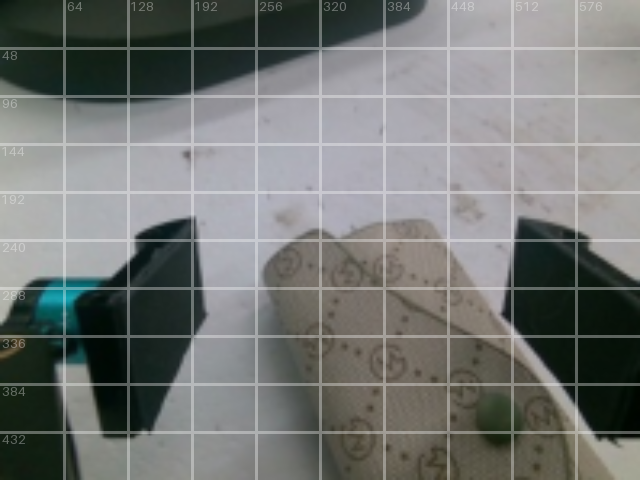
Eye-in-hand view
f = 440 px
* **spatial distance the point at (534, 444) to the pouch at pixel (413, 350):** 3.3 cm
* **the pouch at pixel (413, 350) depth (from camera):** 11.0 cm
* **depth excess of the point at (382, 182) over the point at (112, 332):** 11.9 cm
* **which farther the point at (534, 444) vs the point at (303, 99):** the point at (303, 99)
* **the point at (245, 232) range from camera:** 15.9 cm
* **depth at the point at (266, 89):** 21.6 cm
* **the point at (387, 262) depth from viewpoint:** 13.1 cm
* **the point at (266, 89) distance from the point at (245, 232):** 9.2 cm
